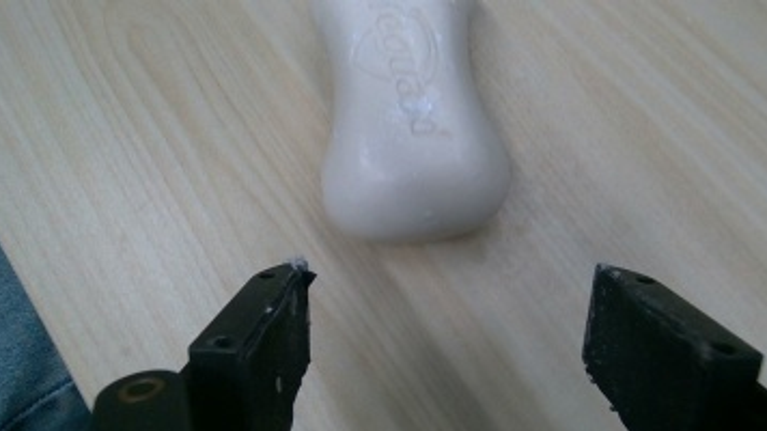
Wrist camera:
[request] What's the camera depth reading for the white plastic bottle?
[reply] Around 4.6 inches
